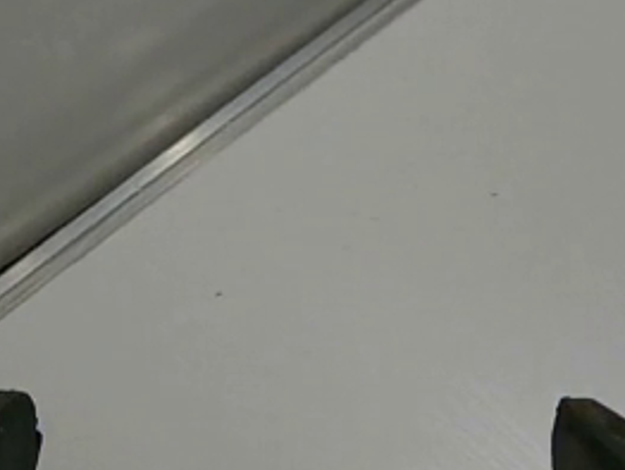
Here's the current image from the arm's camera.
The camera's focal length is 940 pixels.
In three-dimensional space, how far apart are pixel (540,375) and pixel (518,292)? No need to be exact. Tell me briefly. Somewhere around 5 cm.
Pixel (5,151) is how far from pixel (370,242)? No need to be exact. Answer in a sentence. The distance is about 20 cm.
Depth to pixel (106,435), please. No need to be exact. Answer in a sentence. The depth is 47 cm.
